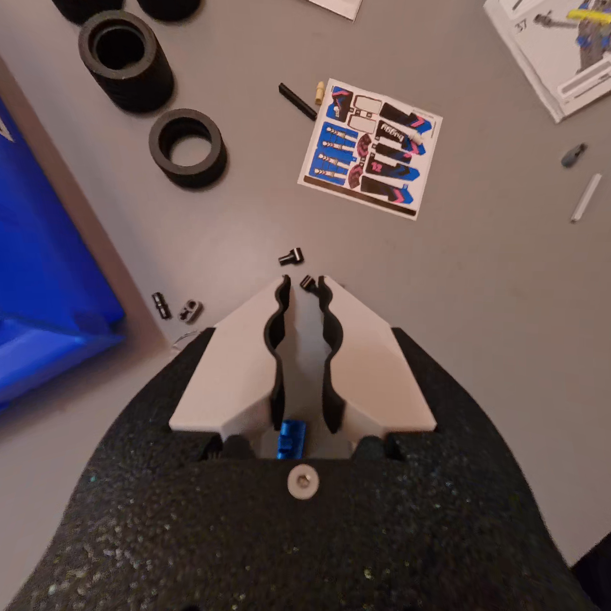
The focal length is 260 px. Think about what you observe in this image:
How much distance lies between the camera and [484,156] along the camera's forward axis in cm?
18.4

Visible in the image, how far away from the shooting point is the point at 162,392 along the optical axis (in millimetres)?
72

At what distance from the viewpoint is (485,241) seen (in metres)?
0.180

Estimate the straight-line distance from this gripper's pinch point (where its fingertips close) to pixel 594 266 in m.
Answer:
0.212

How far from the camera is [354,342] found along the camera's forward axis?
90 mm

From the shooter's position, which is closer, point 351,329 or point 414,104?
point 351,329

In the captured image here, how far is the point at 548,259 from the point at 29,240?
11.68 inches

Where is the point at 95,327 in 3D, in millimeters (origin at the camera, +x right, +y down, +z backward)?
(-93, 10, -114)

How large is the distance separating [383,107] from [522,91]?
10.7cm

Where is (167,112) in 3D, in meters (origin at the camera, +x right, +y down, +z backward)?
(-0.082, -0.114, -0.151)

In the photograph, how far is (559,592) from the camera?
1.59 inches

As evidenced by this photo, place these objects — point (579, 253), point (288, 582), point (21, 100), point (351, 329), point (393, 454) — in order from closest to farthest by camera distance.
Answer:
point (288, 582) < point (393, 454) < point (351, 329) < point (21, 100) < point (579, 253)

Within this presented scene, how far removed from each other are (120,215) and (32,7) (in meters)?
0.145

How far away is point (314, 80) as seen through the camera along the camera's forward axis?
176mm

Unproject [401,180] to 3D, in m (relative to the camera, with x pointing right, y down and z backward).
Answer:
(0.066, -0.087, -0.177)

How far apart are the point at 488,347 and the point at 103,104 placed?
0.978 ft

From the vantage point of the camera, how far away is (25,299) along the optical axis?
0.084m

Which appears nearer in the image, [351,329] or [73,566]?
[73,566]

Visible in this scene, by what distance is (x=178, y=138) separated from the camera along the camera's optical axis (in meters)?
0.165

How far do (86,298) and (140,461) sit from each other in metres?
0.101

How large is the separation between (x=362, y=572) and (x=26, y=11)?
1.042 feet

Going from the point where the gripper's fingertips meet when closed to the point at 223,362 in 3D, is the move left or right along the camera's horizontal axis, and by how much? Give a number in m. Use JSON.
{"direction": "left", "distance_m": 0.026}

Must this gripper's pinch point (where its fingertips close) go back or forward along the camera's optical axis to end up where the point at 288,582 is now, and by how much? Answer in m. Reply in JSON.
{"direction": "back", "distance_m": 0.114}

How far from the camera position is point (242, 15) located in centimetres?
17.4

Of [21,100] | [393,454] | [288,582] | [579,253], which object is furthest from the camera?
[579,253]

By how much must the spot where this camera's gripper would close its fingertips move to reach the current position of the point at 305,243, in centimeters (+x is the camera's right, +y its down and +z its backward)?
(0.0, -2.6, -1.6)
